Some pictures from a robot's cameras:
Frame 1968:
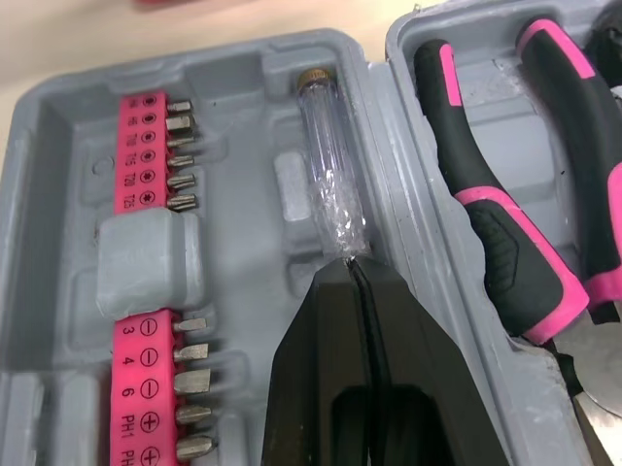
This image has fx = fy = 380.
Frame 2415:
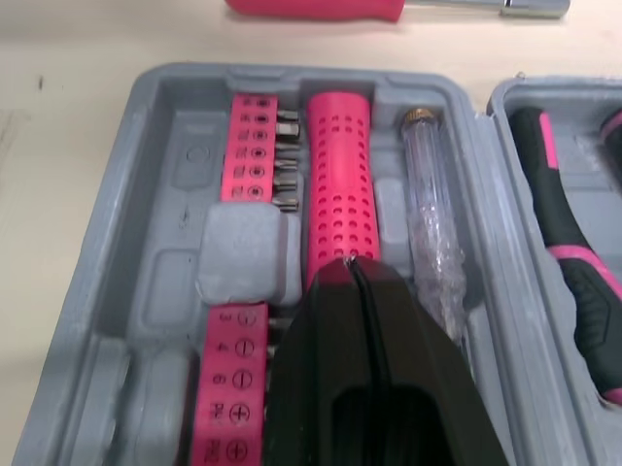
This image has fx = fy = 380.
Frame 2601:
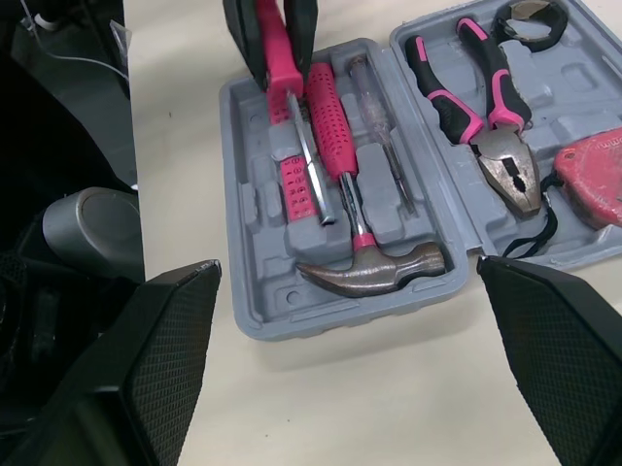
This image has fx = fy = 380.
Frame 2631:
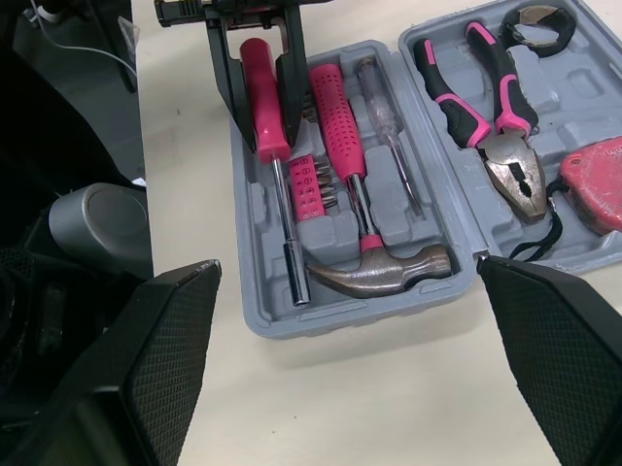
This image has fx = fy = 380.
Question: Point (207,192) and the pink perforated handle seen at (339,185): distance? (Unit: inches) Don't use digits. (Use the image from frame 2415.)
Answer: two inches

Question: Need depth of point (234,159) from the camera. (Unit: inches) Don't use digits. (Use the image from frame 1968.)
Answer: five inches

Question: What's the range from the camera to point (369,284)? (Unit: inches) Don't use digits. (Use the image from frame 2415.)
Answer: three inches

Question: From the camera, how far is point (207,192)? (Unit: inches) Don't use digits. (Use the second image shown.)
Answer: five inches

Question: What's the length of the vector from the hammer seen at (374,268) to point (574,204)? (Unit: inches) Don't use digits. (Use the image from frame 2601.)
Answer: four inches

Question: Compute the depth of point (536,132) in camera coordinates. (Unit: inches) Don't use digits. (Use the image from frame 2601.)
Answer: eight inches

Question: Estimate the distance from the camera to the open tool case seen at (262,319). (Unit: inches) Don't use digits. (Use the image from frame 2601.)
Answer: eight inches

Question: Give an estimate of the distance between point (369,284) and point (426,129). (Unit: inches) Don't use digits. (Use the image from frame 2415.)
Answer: three inches

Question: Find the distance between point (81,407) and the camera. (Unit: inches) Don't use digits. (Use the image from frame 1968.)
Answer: four inches

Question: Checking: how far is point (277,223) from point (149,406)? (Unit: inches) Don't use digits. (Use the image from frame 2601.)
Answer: seven inches

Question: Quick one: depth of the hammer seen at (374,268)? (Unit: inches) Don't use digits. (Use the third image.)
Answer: eight inches

